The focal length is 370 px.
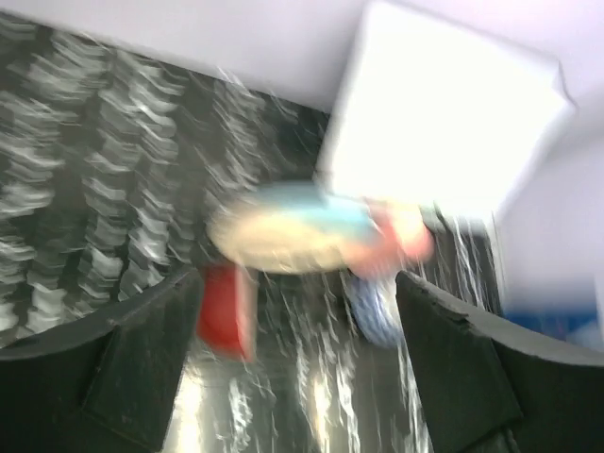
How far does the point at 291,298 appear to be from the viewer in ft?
1.878

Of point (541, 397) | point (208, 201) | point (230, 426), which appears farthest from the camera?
point (208, 201)

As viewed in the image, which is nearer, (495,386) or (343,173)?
(495,386)

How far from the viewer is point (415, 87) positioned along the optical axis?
548 millimetres

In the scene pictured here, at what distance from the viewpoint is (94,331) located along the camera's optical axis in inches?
3.17

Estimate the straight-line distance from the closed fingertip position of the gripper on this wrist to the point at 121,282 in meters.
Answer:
0.405

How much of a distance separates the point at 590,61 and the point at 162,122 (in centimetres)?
70.8

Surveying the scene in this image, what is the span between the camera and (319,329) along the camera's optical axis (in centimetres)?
58.0

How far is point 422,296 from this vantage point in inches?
4.62

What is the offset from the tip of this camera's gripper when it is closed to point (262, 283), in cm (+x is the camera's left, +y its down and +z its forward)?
(6.0, 6.2, 41.0)

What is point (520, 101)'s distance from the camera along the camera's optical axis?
0.621 metres

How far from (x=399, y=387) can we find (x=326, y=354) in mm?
152

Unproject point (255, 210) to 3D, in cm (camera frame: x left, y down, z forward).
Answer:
(5.5, -2.2, 41.9)

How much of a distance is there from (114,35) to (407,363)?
71.0 centimetres

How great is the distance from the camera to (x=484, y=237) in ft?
2.634

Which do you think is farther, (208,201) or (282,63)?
(282,63)

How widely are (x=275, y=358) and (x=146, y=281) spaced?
21.2 centimetres

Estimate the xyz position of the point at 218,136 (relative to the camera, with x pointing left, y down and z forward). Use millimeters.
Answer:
(135, -149, 586)

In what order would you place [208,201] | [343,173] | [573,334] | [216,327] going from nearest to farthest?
1. [216,327]
2. [208,201]
3. [343,173]
4. [573,334]

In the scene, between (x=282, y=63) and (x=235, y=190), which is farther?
(x=282, y=63)

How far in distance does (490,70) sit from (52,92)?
25.06 inches

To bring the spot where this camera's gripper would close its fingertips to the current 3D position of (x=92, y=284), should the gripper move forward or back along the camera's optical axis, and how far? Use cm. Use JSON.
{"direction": "forward", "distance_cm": 31.2}

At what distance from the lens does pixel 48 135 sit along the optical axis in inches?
18.91

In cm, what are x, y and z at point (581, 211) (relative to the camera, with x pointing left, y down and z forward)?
(-55.5, -3.6, 72.5)

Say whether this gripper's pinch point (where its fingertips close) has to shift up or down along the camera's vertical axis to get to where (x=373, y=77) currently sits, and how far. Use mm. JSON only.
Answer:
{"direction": "up", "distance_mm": 236}

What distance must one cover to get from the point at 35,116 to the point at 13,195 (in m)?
0.112

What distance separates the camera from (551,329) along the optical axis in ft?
2.282
